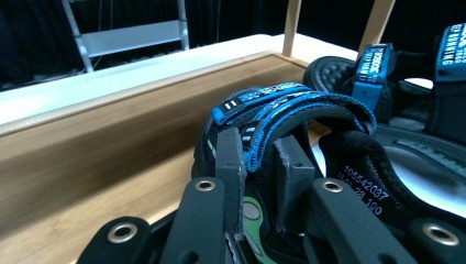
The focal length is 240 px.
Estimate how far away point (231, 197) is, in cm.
7.5
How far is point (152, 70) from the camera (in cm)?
41.3
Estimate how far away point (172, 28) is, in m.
1.946
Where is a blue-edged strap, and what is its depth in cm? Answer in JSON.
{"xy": [374, 63], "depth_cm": 17.5}
